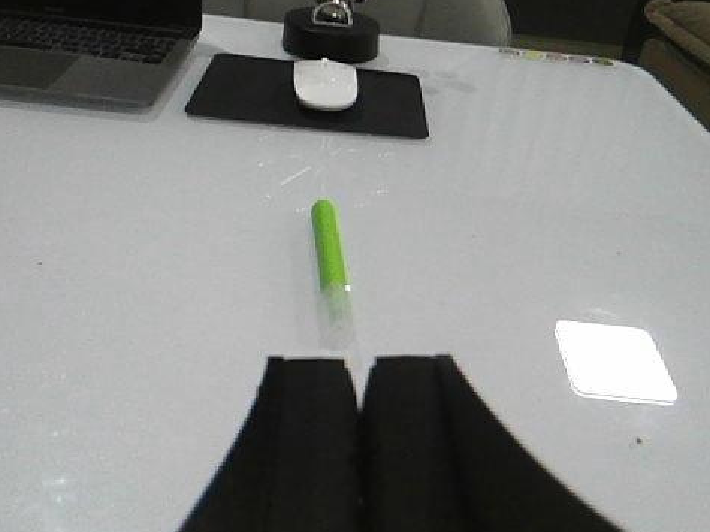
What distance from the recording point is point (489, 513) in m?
0.083

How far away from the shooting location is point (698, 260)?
1.644 ft

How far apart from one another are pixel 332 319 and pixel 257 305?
0.138ft

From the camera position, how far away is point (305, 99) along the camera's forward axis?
620 millimetres

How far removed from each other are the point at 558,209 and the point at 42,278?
1.150ft

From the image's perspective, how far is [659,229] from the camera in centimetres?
53.4

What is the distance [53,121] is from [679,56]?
4.288 feet

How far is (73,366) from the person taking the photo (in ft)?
1.162

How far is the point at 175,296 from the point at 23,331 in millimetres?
77

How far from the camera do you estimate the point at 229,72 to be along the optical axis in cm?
69.3

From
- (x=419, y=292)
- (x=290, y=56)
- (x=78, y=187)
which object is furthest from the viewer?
(x=290, y=56)

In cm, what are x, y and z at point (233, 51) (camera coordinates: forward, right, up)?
(75.6, -12.7, 22.4)

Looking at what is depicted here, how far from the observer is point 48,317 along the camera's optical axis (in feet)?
1.246

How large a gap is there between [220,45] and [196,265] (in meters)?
0.407

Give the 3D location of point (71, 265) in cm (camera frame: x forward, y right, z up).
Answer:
(41.9, -16.1, 0.1)

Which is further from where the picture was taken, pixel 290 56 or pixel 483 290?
pixel 290 56

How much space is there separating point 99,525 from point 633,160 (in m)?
0.515

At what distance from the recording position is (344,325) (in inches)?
15.82

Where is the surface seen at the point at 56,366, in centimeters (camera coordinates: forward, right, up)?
(35.3, -14.1, -4.7)

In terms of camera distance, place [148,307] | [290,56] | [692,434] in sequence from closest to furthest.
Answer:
[692,434]
[148,307]
[290,56]

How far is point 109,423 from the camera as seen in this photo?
12.94 inches

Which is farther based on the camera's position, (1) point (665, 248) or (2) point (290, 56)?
(2) point (290, 56)

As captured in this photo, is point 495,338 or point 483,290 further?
point 483,290
